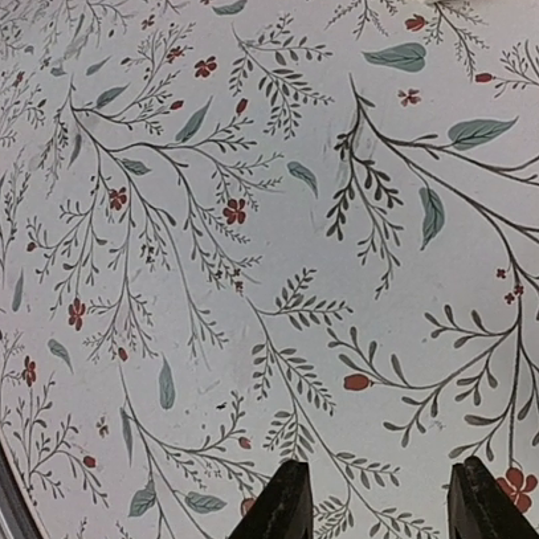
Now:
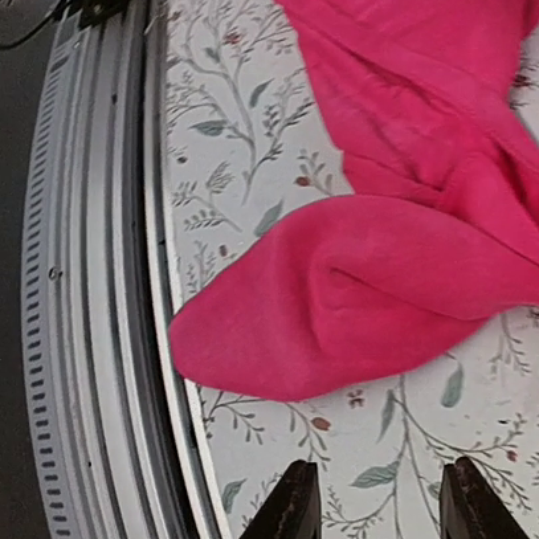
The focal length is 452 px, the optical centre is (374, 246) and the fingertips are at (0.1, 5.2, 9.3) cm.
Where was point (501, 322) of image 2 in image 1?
[186, 298]
